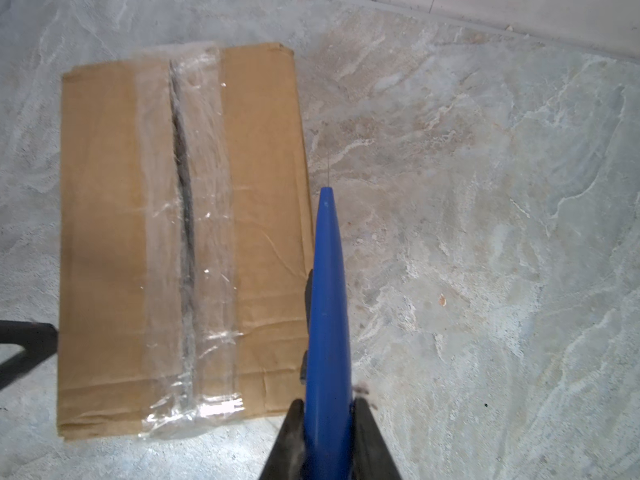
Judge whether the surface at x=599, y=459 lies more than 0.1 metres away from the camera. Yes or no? yes
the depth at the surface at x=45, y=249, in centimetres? 31.0 centimetres
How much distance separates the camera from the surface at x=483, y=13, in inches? 13.7 inches
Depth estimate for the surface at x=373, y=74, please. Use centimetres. 33.5 centimetres
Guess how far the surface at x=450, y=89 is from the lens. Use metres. 0.327 metres
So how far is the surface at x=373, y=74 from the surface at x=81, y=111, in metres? 0.287 metres
